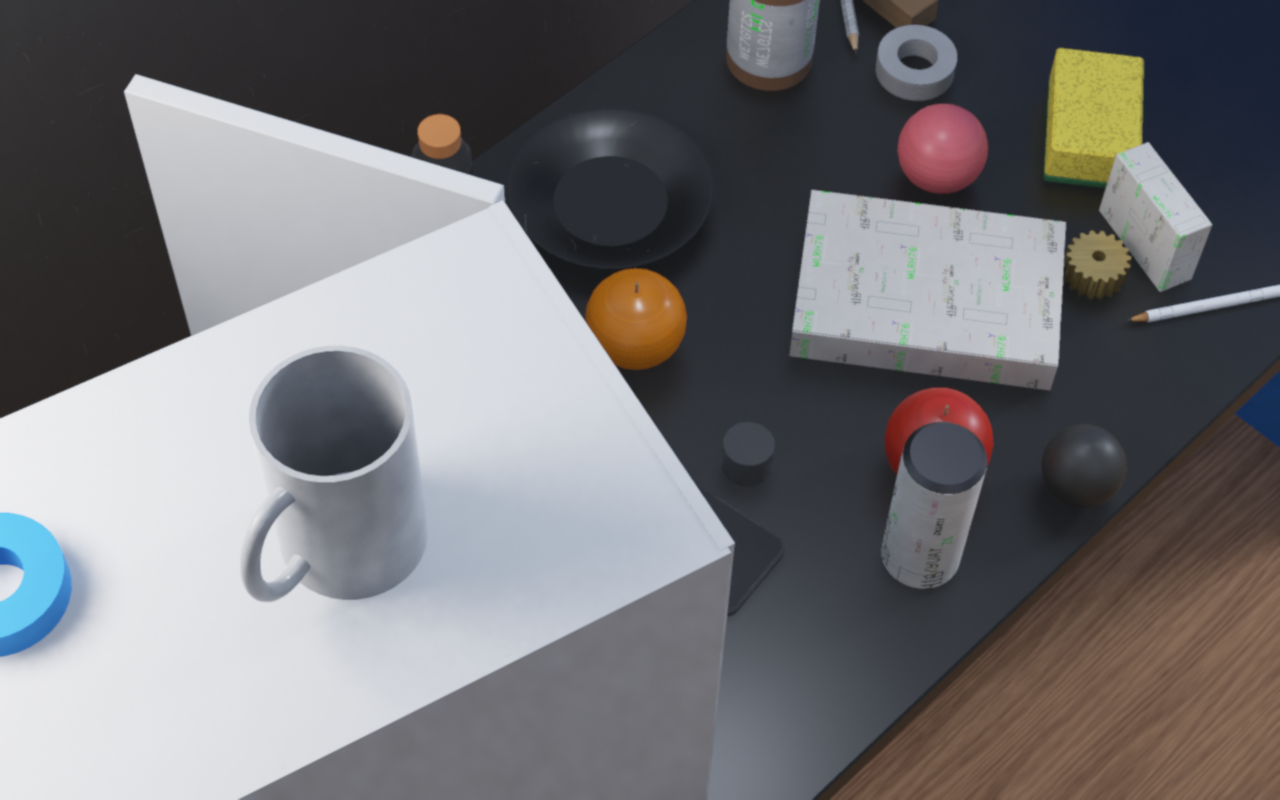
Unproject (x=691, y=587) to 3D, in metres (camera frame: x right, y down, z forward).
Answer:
(0.026, 0.095, 1.106)

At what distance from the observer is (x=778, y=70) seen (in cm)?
168.7

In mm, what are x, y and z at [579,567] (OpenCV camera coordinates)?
(-30, 84, 1093)

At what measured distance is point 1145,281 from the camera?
1.611m

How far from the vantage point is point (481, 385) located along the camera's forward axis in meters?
1.151

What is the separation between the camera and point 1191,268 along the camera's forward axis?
159.8 centimetres

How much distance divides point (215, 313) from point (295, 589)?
0.392m

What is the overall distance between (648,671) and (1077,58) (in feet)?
2.414

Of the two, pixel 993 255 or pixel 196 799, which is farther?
pixel 993 255

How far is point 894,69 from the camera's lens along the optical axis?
1.695 meters

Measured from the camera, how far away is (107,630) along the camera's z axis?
107.0 centimetres

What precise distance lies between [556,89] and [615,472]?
117.3 centimetres

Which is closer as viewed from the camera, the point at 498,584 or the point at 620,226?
the point at 498,584

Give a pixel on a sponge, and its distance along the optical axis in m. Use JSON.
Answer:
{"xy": [1091, 115], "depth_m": 1.646}

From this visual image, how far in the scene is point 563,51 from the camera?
220.2cm

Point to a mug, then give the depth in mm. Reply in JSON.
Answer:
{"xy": [341, 514], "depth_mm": 1011}

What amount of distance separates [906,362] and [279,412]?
629mm

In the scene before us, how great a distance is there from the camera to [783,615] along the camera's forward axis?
145.6 centimetres

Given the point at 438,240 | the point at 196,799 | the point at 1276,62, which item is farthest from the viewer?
the point at 1276,62
